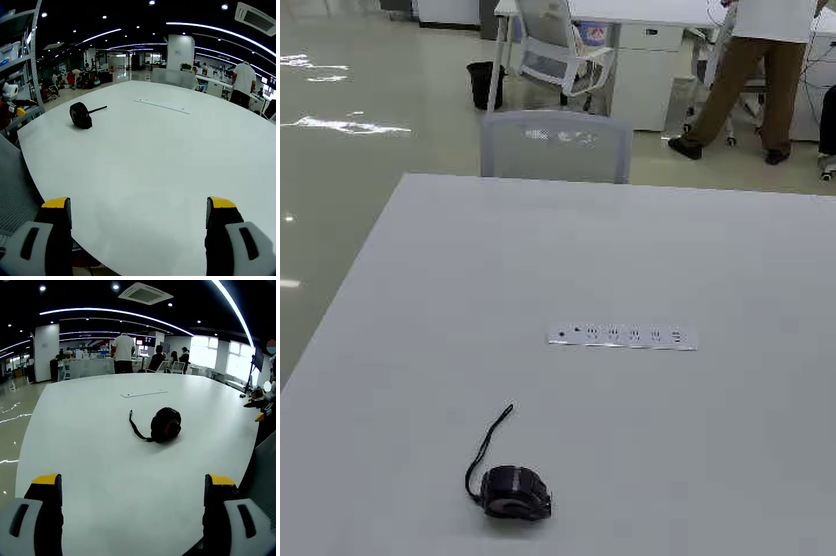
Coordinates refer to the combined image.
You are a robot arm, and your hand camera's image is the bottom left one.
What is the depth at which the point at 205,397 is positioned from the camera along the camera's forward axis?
29.47 inches

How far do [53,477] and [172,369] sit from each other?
4280 mm

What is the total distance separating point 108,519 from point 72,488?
0.090 metres

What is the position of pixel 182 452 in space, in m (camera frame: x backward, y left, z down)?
(-0.295, -0.115, 0.089)

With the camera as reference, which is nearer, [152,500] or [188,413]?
[152,500]

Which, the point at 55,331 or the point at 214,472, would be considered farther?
the point at 55,331

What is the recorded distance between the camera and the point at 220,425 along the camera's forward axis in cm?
43.4

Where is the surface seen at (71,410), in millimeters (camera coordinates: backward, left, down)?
(-446, 264, -30)

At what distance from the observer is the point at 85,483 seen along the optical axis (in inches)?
7.83

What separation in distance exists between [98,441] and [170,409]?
20.4 cm

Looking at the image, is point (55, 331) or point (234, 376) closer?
point (55, 331)

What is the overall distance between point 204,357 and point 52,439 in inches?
281.71

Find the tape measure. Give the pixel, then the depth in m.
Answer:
(167, 424), 0.298 m

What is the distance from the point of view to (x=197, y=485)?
209 millimetres

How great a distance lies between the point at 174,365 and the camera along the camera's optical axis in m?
3.782

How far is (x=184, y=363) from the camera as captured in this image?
155.37 inches

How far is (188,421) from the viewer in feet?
1.432

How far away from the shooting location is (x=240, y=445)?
1.054 ft
